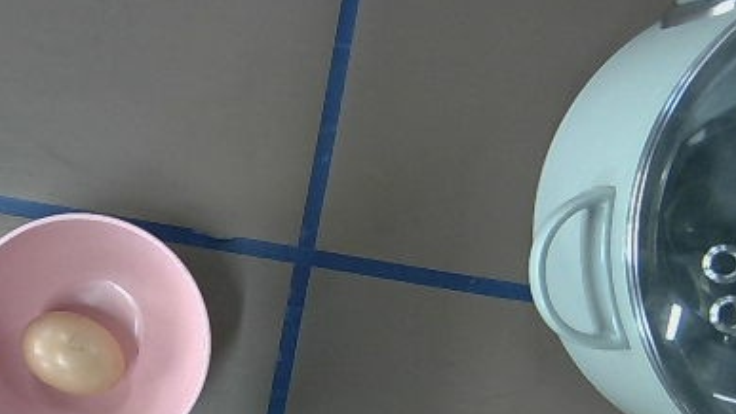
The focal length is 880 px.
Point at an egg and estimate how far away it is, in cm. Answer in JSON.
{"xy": [75, 352], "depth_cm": 47.7}
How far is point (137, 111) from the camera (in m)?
0.503
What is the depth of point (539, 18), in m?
0.499
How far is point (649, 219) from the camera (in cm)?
38.0
